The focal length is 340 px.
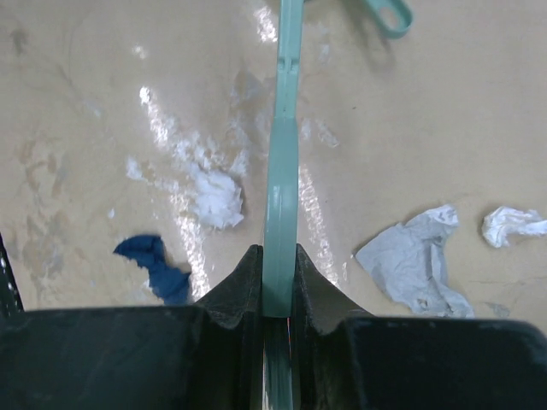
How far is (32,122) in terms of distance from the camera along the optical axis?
0.316 m

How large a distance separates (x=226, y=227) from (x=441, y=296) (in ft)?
0.709

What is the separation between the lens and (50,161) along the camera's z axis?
318mm

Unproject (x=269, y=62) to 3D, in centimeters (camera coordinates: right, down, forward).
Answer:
(-1.0, -14.0, 31.9)

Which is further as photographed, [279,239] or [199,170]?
[199,170]

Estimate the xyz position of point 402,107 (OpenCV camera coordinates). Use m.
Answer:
(0.118, -0.099, 0.323)

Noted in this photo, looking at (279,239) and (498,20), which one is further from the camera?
(498,20)

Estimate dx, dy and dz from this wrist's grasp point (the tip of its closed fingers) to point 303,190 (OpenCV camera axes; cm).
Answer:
(2.4, -3.6, 17.5)

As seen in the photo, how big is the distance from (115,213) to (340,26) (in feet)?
0.919

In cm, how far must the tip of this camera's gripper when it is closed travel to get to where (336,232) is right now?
18.5

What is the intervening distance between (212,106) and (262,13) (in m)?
0.101

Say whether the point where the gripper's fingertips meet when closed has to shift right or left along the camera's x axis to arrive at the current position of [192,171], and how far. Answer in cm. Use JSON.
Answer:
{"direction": "left", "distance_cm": 8.2}

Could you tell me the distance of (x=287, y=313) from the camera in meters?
0.107

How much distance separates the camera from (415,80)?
32.2 cm

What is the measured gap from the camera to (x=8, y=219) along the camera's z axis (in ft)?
1.048

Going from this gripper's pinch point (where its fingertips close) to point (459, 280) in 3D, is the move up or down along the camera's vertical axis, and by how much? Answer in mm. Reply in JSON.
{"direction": "down", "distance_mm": 52}

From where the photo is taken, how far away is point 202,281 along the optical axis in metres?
0.325

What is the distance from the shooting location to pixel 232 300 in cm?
8.5

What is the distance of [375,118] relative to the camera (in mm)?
323

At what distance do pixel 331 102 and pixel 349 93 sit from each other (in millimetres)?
20

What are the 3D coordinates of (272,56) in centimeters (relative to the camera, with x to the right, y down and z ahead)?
(-0.8, -14.6, 31.9)

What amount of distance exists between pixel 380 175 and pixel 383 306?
0.128 meters

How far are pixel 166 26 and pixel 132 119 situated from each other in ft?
0.307

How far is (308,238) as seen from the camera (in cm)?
32.6

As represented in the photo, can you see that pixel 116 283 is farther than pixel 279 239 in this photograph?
Yes
